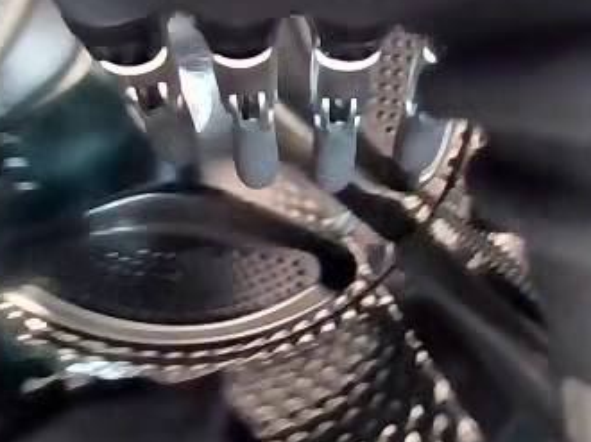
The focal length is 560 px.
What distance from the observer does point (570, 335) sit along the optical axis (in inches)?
3.03

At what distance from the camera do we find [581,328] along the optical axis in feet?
0.247

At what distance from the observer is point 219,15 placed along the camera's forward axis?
0.090 metres

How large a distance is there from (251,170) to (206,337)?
0.415 meters

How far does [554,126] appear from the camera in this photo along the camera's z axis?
64 mm

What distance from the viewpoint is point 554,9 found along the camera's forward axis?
0.194ft

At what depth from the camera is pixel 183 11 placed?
0.090 metres

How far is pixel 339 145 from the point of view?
178mm

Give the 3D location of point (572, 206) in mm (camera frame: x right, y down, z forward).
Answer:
(33, -2, 67)

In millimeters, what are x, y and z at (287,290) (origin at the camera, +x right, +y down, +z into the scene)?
(-8, 75, 586)

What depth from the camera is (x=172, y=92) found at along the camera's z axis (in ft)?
0.496

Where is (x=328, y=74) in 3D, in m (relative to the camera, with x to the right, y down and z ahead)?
(0.009, -0.038, 0.149)

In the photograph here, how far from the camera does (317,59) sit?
14.9 cm
